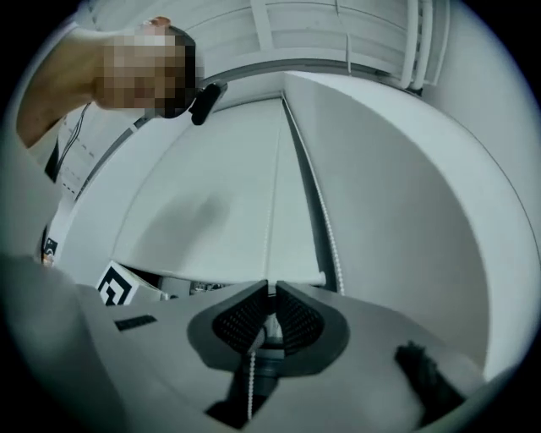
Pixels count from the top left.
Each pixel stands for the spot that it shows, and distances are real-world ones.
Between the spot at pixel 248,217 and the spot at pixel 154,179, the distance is 544 mm.
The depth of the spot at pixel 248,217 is 278 mm.
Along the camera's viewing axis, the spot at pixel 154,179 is 452 mm out.
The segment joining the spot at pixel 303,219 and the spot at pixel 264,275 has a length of 134 mm.
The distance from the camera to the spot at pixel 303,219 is 261 mm.
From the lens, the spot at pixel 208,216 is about 296 mm away.
